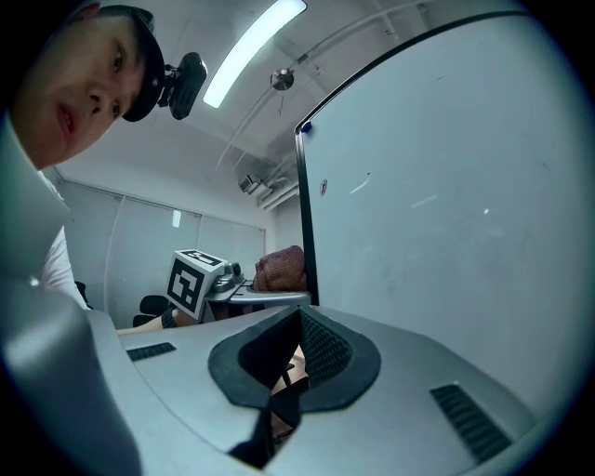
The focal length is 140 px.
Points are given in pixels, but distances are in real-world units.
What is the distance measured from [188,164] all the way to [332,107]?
8.741 feet

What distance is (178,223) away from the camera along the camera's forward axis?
5.415 feet

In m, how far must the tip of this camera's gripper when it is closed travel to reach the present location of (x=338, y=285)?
0.083

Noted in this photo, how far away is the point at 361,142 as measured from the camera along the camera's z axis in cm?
16.0

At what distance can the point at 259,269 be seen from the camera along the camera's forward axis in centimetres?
21.6

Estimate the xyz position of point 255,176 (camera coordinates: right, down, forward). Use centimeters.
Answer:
(-84.9, -118.2, 255.5)

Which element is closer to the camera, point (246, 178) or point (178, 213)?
point (178, 213)

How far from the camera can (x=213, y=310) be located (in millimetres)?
138

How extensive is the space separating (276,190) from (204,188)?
4.145ft

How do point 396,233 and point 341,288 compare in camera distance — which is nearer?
point 396,233

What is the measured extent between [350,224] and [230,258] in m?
2.338

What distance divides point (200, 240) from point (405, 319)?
2336 mm

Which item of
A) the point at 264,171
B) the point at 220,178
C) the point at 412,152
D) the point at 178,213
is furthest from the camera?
the point at 264,171

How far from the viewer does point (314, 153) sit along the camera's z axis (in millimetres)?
232

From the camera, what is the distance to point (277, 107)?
1.630 m

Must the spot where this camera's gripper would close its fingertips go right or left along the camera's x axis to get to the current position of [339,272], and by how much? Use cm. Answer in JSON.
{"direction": "right", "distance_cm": 5.8}

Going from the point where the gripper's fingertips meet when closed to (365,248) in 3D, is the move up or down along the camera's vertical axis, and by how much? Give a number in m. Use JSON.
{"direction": "up", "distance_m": 0.040}

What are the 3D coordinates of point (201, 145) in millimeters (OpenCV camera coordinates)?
(-1776, -1663, 1989)

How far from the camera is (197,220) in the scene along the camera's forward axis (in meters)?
1.866

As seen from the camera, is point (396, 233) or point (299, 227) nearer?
point (396, 233)

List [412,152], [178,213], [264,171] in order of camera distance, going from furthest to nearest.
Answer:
[264,171], [178,213], [412,152]

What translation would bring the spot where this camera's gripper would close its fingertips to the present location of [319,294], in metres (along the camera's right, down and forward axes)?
(0.036, 0.028, 0.082)

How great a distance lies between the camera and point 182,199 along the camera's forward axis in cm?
172.8

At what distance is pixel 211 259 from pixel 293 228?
2.474m

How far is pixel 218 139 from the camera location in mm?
2099

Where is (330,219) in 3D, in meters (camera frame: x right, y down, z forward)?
(0.044, -0.023, 0.189)

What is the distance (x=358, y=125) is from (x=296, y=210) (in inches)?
99.37
